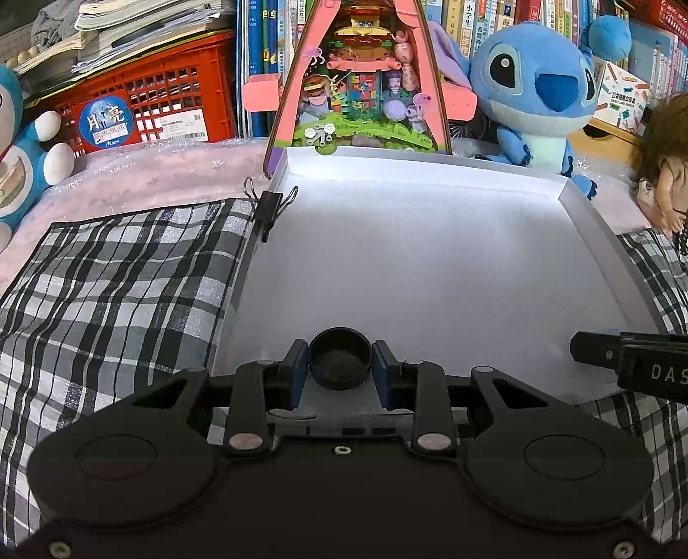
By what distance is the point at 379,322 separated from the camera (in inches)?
7.48

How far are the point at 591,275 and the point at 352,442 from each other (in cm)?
27.3

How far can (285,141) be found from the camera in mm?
273

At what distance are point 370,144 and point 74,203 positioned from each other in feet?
1.122

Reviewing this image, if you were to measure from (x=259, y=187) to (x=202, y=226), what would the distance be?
0.067 metres

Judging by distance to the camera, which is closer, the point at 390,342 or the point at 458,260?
the point at 390,342

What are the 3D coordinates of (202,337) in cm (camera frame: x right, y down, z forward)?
(-8.1, 3.9, 17.1)

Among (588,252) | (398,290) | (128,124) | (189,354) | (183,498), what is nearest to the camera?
(183,498)

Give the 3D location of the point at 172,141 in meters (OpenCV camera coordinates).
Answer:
(-0.212, -0.161, 0.339)

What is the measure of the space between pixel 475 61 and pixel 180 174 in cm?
32.9

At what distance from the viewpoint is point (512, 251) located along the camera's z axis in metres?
0.234

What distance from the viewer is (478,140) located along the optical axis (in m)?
0.358

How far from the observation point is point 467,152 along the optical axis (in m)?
0.339

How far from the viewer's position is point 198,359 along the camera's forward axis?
0.534ft

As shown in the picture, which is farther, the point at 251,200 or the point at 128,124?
the point at 128,124

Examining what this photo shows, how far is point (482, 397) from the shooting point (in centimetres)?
7.5

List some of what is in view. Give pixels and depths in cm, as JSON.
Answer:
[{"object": "white tray", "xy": [594, 224], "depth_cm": 23.9}, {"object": "plaid cloth", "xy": [121, 280], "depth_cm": 20.3}, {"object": "pink triangular toy house", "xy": [366, 86], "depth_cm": 25.1}, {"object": "round black cap", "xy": [340, 359], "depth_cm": 16.4}, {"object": "blue plush", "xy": [542, 86], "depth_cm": 21.5}, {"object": "black binder clip", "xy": [269, 207], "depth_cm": 21.4}]

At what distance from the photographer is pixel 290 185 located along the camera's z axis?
27.4cm
